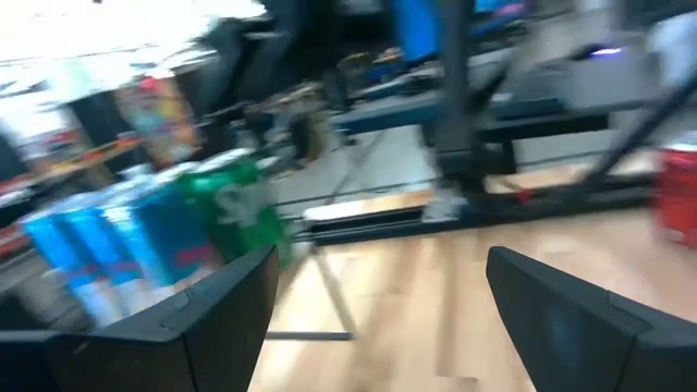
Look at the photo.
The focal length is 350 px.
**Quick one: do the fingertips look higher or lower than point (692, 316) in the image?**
Higher

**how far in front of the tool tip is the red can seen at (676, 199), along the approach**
Roughly 26.8 cm

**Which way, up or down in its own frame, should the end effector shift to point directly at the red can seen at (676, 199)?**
Down

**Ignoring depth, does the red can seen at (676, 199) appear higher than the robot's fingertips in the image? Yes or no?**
Yes

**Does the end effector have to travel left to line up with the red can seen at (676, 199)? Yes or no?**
No

